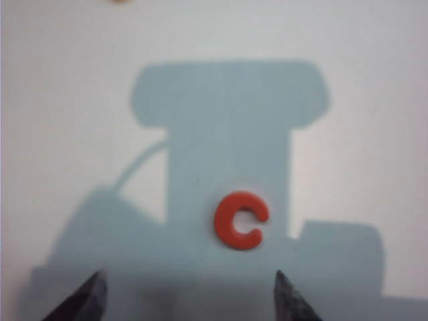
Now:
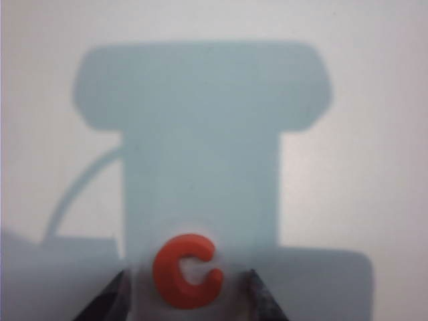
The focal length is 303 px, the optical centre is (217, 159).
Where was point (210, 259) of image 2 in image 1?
[265, 222]
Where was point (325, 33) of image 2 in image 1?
[385, 70]
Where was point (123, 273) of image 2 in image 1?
on the gripper
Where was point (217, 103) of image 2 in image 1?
[295, 106]
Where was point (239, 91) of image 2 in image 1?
[312, 101]
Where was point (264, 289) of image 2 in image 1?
on the gripper
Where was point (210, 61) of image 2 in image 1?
[296, 75]
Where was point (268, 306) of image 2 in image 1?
on the gripper
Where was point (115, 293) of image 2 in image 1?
on the gripper
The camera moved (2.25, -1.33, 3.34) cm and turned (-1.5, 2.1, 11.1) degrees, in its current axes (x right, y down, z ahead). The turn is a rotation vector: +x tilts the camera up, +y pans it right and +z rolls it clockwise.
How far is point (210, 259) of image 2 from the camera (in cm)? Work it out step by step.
In image 1: (265, 222)
Lens distortion: small
Corrected for the turn = (265, 222) rotated by (1.5, -2.1, -11.1) degrees = (264, 204)
Disparity in y = 204 - 259 = -55 px
Pixels from centre = 204 - 159 = 45 px
Depth = (focal length × move down - pixels from centre × move ahead) / disparity = (303 × (-1.33) - 45 × 3.34) / (-55) = (-402.99 - 150.3) / (-55) = -553.29 / (-55) = 10.1 cm
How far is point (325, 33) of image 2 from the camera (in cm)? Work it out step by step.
In image 1: (385, 70)
Lens distortion: small
Corrected for the turn = (385, 70) rotated by (1.5, -2.1, -11.1) degrees = (352, 34)
Disparity in x = 352 - 325 = 27 px
Pixels from centre = 352 - 217 = 135 px
Depth = (focal length × move right - pixels from centre × move ahead) / disparity = (303 × 2.25 - 135 × 3.34) / 27 = (681.75 - 450.9) / 27 = 230.85 / 27 = 8.5 cm
